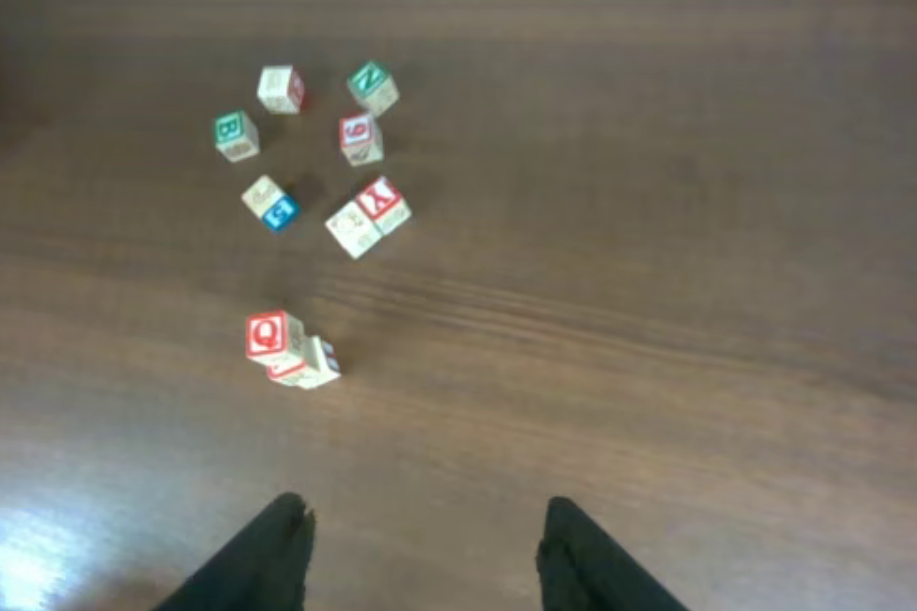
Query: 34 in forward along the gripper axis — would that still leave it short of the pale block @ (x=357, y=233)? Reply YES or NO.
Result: NO.
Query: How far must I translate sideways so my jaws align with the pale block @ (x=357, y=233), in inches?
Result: 2.1 to the left
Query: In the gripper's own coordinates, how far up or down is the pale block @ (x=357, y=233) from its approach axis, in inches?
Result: 3.2 down
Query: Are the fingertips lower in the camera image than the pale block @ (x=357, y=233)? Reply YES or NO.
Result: YES.
